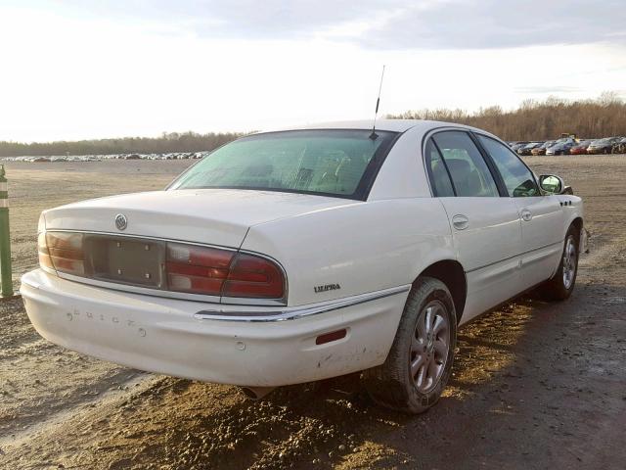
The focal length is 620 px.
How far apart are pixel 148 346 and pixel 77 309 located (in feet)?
1.47

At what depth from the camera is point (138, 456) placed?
288 centimetres

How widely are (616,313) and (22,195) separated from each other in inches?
828

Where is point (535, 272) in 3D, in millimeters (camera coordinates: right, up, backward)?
(1732, -293, -4852)

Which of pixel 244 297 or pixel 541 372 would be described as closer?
pixel 244 297

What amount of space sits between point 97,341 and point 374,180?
1.55 meters

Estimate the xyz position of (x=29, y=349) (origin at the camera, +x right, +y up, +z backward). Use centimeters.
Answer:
(-198, -80, -437)

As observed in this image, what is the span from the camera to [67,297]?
2.89 m

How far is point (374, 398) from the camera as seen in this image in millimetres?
3230

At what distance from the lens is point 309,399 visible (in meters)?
3.52

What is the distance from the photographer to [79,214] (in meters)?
2.96

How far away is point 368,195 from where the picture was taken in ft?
10.2

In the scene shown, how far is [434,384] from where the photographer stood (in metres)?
3.40

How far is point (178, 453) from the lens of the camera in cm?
291

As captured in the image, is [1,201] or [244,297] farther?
[1,201]

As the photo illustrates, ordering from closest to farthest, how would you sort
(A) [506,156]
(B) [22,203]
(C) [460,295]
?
(C) [460,295]
(A) [506,156]
(B) [22,203]

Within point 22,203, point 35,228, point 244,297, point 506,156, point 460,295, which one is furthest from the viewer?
point 22,203

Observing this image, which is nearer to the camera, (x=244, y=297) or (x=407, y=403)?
(x=244, y=297)

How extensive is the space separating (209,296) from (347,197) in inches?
36.4

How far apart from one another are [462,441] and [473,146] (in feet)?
7.12

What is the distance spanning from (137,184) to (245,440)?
28257 mm

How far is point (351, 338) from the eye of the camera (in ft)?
9.03

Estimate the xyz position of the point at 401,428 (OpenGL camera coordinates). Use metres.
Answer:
(0.45, -0.98, -3.18)
